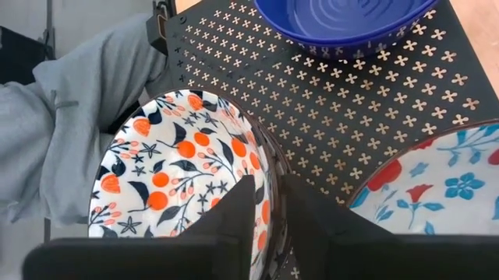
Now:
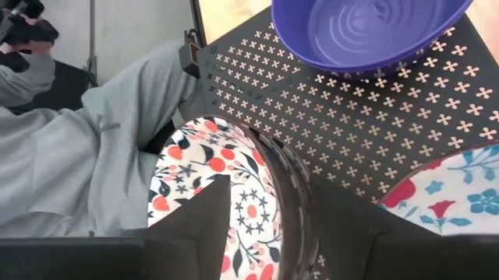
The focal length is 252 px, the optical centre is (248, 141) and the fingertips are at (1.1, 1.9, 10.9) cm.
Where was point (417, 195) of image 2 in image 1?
[400, 178]
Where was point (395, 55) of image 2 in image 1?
[376, 31]
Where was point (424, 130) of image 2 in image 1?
[399, 115]
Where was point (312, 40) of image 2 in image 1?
[290, 15]
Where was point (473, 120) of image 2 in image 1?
[447, 107]
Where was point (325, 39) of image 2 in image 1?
[304, 14]
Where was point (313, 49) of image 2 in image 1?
[291, 24]
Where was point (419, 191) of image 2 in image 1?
[404, 173]
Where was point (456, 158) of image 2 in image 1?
[448, 137]
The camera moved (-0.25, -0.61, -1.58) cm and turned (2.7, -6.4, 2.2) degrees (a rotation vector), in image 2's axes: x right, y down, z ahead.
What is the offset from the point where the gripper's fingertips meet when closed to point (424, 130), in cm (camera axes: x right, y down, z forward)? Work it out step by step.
In image 1: (399, 115)
Lens distortion: small, but the shift is too small to rely on once the turn is undone
Depth by eye ≈ 16.4 cm
Right of the camera ≈ 11.6 cm
Down from the camera ≈ -0.8 cm
Offset = (right, down, depth) - fingertips = (11.6, -0.8, 16.4) - (1.1, 1.9, 10.9) = (10.5, -2.7, 5.5) cm
Would closing now pinch that exact spot? no
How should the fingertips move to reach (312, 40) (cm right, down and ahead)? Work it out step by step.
In image 1: (290, 15)
Lens distortion: small, but the shift is too small to rely on once the turn is undone
Depth by eye ≈ 20.4 cm
Right of the camera = (x - centre x) × depth / focal length = (312 - 248) × 20.4 / 252 = 5.2 cm
Down from the camera = (y - centre y) × depth / focal length = (40 - 141) × 20.4 / 252 = -8.2 cm
Offset = (right, down, depth) - fingertips = (5.2, -8.2, 20.4) - (1.1, 1.9, 10.9) = (4.1, -10.1, 9.5) cm
Would closing now pinch that exact spot? no
